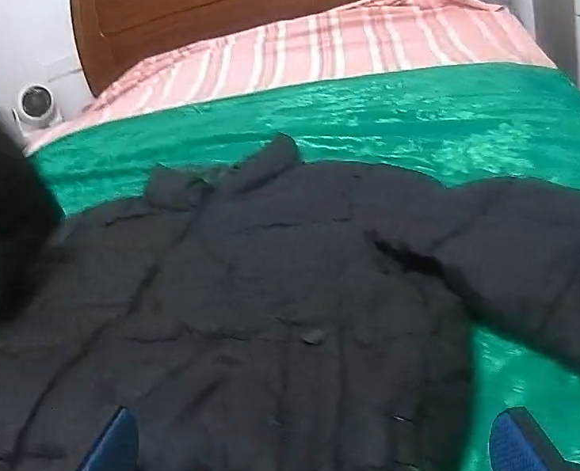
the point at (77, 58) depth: 215.9 cm
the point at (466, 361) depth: 25.9 cm
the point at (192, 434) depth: 23.2 cm
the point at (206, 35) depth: 194.7 cm
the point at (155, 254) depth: 45.8 cm
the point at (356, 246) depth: 37.4 cm
